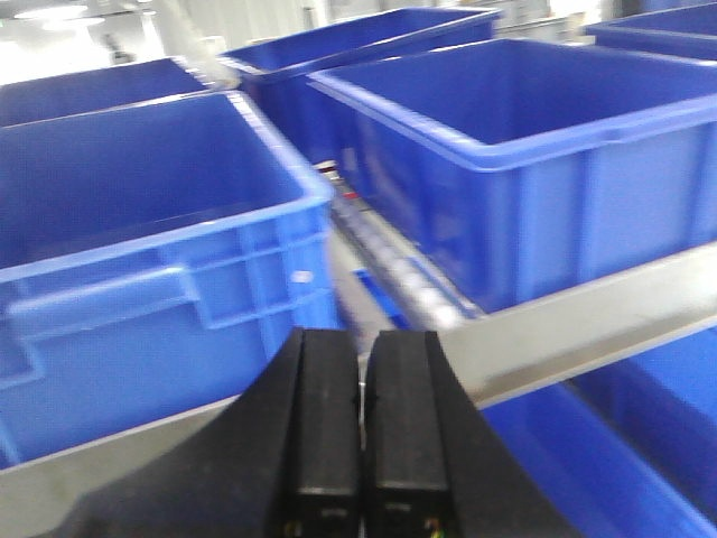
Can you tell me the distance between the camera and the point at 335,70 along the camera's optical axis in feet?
2.749

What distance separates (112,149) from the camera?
70.7cm

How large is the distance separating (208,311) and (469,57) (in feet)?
2.237

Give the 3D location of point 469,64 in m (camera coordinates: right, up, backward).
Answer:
(0.198, 0.289, -0.898)

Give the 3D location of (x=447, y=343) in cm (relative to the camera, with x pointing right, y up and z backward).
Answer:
(8.5, -8.5, -47.1)

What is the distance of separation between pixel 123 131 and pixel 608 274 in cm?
58.1

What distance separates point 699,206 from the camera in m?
0.517

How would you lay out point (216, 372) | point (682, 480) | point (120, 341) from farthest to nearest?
1. point (682, 480)
2. point (216, 372)
3. point (120, 341)

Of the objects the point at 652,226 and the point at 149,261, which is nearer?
the point at 149,261

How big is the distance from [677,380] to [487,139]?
48.8 cm

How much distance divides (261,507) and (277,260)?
32.6 centimetres

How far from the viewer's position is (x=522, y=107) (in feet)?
2.994

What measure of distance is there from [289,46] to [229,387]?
87.5 cm

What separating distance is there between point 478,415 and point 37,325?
330 mm

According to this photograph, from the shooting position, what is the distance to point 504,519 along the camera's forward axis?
66 mm

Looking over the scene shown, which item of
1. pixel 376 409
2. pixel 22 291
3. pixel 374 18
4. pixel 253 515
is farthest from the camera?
pixel 374 18

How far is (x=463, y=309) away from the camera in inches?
20.34

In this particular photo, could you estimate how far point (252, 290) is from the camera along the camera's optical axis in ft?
1.280

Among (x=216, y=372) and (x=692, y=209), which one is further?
(x=692, y=209)

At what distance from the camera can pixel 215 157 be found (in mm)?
747

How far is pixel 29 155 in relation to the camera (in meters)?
0.678

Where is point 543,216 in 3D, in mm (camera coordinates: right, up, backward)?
(164, 22, -463)

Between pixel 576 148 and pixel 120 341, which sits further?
pixel 576 148
